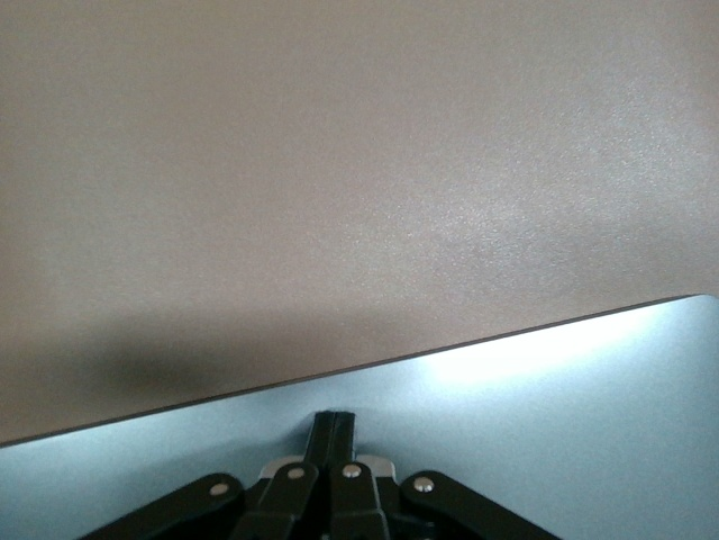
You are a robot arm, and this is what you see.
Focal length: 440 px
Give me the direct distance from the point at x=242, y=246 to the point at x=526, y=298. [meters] 0.115
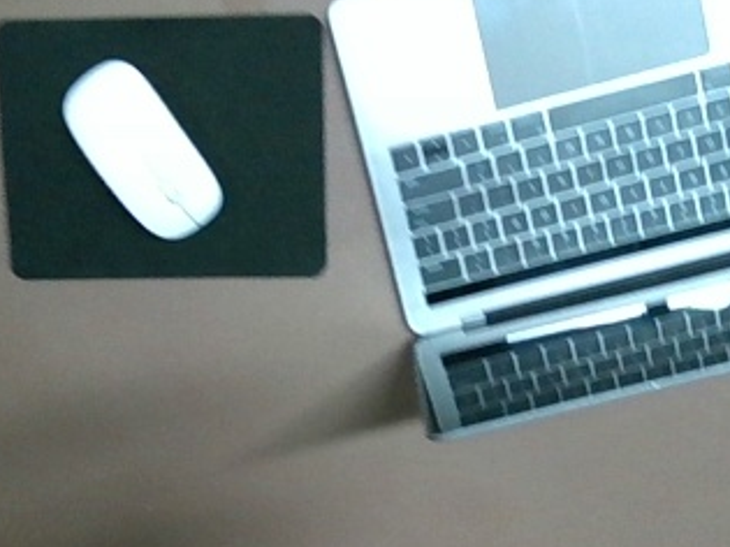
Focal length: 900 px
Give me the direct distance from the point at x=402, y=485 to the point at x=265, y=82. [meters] 0.275
